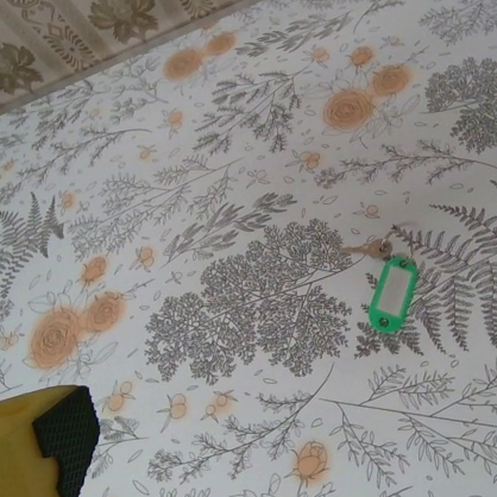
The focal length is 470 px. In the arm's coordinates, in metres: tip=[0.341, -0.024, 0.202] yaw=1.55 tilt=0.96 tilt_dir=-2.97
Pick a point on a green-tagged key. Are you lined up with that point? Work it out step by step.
Green-tagged key: pixel (390, 290)
Where the gripper would land, going straight down: (409, 449)
Offset right in the picture ≈ -0.001 m
Offset up in the picture ≈ 0.090 m
Picture right, in the arm's axes = (cos(yaw), sin(yaw)) = (cos(1.55), sin(1.55)) = (0.021, 1.000)
Picture up, in the arm's axes = (-sin(yaw), cos(yaw)) = (-1.000, 0.021)
Move = offset right * picture right + offset up * picture up = -0.001 * (0.021, 1.000) + 0.090 * (-1.000, 0.021) = (-0.090, 0.001) m
New position = tip + move = (0.341, -0.024) + (-0.090, 0.001) = (0.251, -0.023) m
Distance to move = sqrt((-0.090)^2 + 0.001^2) = 0.090 m
Lined up (within 0.02 m)? 0.090 >= 0.02, so no
